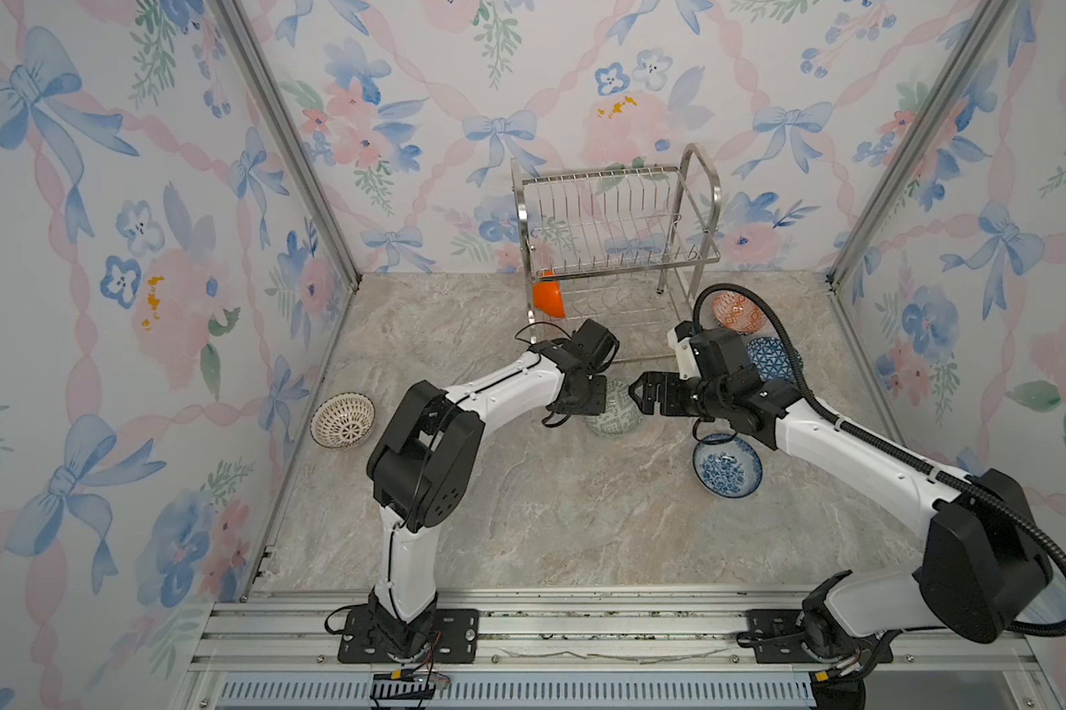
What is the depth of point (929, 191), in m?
0.956
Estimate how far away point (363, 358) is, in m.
1.079
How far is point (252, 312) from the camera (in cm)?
87.5
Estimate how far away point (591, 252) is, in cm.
111.2
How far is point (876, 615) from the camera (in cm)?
58.0
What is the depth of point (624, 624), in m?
0.774
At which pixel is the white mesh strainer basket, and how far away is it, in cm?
(341, 419), 96.7 cm
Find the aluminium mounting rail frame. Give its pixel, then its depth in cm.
(532, 658), 74.3 cm
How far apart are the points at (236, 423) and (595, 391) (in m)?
0.589
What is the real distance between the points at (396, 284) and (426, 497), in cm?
81.1
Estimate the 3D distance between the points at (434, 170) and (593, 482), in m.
0.694
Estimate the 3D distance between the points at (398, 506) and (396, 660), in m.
0.364
